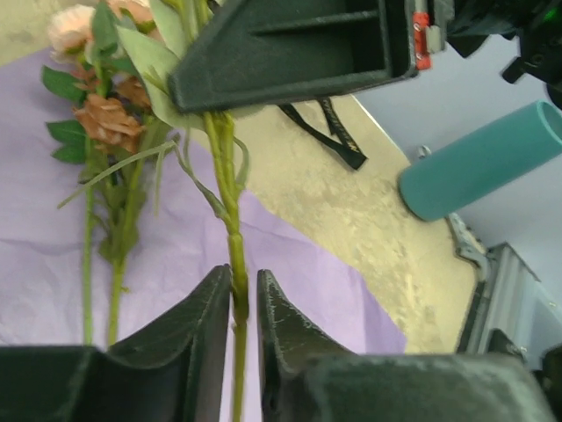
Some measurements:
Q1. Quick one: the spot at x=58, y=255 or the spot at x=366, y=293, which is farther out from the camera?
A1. My answer is the spot at x=366, y=293.

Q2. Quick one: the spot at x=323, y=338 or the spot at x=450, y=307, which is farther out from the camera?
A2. My answer is the spot at x=450, y=307.

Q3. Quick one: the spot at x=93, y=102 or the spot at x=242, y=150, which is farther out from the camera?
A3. My answer is the spot at x=242, y=150.

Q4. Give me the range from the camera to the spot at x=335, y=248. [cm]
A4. It's about 49.6 centimeters away.

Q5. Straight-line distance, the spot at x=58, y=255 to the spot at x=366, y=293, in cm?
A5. Looks like 33.3 centimeters.

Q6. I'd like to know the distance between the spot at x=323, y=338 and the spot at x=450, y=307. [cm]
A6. It's about 56.4 centimeters.

